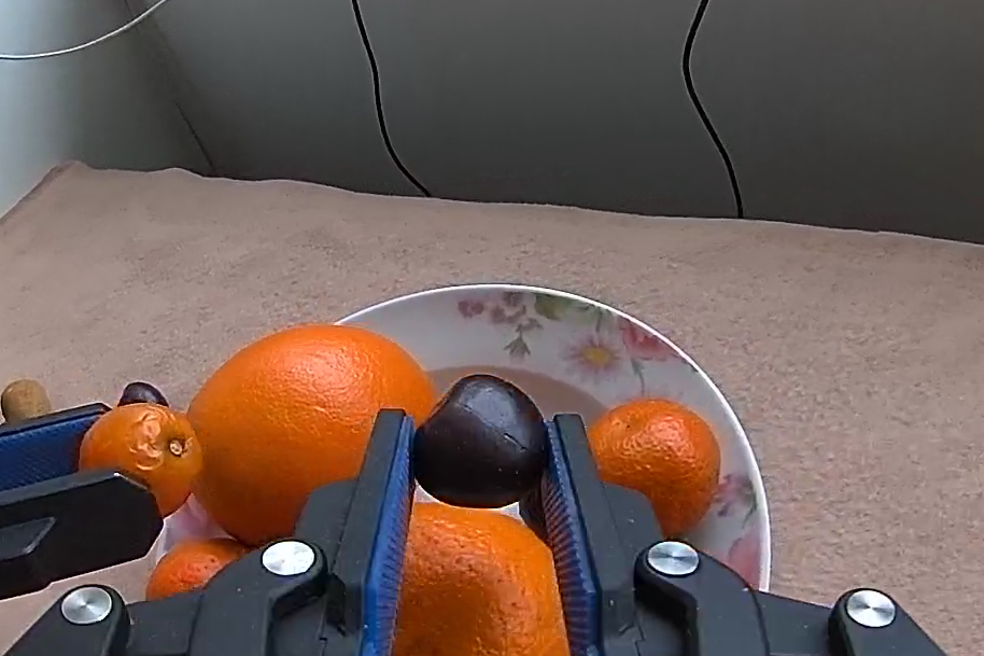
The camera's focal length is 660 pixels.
Question: Quick one: is the dark purple fruit near column 480, row 447 under 4 centimeters wide? True or false?
Answer: True.

Question: If I'm looking through this camera, how far away is the plate? Report lengths in cm. Roughly is fine. Number only.
Answer: 21

